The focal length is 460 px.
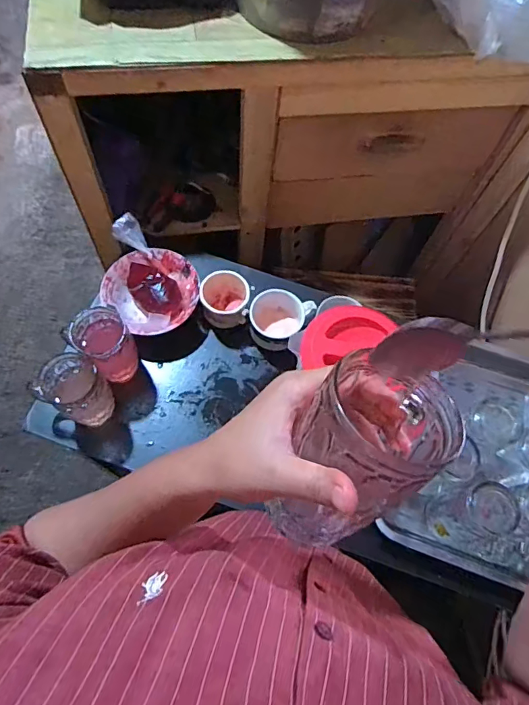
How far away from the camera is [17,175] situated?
189.7 centimetres

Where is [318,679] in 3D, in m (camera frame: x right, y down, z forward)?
(0.028, 0.170, 0.239)

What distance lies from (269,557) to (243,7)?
0.696 m

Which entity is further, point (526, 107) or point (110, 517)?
point (526, 107)

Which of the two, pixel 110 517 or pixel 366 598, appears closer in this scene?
pixel 110 517

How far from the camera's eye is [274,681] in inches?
8.87

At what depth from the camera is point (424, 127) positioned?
2.598ft

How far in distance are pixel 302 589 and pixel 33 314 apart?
1.606 metres

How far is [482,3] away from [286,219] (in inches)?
18.60

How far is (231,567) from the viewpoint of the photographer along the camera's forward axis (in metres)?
0.297

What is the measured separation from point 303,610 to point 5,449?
1.464m

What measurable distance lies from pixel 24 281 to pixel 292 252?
1.108 m

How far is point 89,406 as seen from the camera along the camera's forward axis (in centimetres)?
62.6

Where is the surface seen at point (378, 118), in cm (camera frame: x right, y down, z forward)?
(18.8, -38.7, 76.1)

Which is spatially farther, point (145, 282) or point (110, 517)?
point (145, 282)

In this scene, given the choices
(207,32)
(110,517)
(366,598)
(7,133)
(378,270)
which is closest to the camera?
(110,517)

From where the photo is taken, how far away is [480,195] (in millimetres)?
937

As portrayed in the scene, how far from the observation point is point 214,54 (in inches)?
24.77

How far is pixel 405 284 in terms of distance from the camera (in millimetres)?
947

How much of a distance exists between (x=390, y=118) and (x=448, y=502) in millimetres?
614

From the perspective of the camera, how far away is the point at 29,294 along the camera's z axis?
1660 mm

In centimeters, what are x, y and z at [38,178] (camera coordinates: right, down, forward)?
(-93.5, -71.8, 190.5)

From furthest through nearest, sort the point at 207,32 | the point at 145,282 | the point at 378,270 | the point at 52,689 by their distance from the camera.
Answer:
1. the point at 378,270
2. the point at 145,282
3. the point at 207,32
4. the point at 52,689
